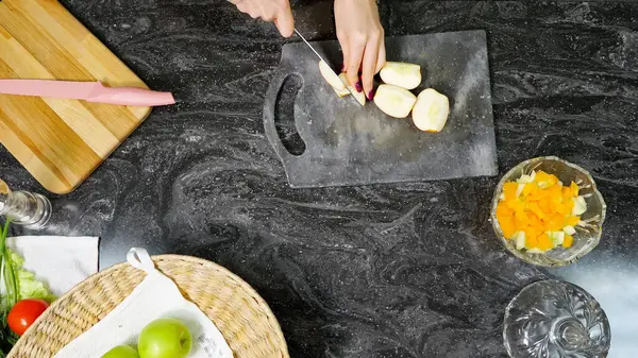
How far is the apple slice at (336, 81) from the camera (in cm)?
120.4
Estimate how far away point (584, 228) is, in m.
1.128
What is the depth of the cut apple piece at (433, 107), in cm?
117.9
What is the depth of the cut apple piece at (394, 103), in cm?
119.2
